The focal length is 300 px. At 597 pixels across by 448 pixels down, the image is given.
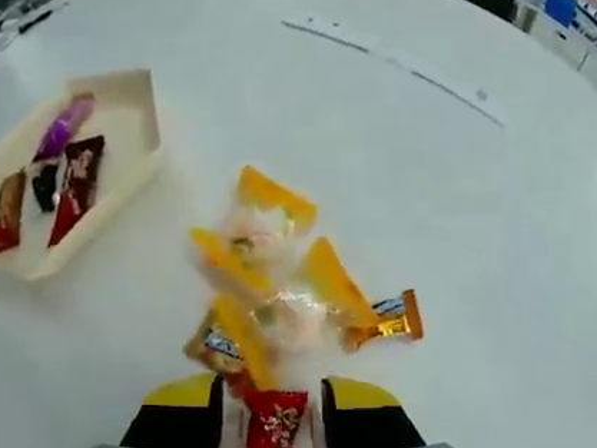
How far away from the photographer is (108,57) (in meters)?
0.31

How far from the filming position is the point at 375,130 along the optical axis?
230 mm

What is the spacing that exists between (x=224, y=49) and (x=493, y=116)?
30.1 cm

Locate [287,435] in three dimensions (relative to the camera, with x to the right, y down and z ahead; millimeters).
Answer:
(-3, 94, 112)

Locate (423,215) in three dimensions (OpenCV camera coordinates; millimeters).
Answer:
(83, -7, 191)

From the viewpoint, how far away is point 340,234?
18.1 centimetres

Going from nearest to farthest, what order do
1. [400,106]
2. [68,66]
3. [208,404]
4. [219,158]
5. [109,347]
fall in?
[208,404]
[109,347]
[219,158]
[400,106]
[68,66]

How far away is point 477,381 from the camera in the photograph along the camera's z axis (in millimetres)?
136

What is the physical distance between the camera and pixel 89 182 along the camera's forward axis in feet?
0.58

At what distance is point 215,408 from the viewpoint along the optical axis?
74 millimetres

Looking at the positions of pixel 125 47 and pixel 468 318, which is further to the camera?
pixel 125 47

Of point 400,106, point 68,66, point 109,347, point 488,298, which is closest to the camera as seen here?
point 109,347

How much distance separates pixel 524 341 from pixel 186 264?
221 millimetres

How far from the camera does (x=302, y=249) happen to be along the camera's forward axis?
161 millimetres

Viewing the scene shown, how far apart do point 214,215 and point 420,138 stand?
0.565 feet

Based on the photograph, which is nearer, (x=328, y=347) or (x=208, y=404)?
(x=208, y=404)

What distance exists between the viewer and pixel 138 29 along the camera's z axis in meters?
0.36

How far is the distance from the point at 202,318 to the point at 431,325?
0.418 feet

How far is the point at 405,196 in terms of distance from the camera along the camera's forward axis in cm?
19.8

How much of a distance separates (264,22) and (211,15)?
9.7cm

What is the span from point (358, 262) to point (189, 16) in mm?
444

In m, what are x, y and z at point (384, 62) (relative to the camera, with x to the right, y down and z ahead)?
(0.097, -0.179, 0.293)

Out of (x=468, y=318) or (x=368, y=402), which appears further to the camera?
(x=468, y=318)
